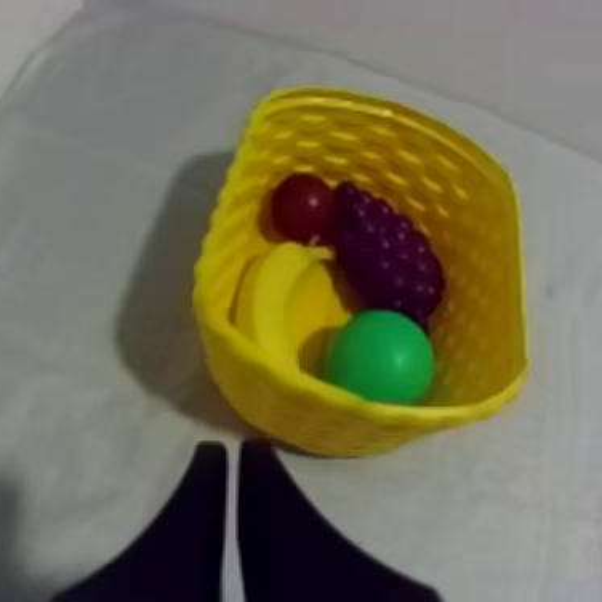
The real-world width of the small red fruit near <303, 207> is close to 4.7 cm.
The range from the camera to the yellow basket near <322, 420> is 29.8 cm.
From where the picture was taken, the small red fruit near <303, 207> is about 43.5 cm away.
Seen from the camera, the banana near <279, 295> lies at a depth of 40.3 cm.
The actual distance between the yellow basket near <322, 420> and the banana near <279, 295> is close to 12.3 cm.
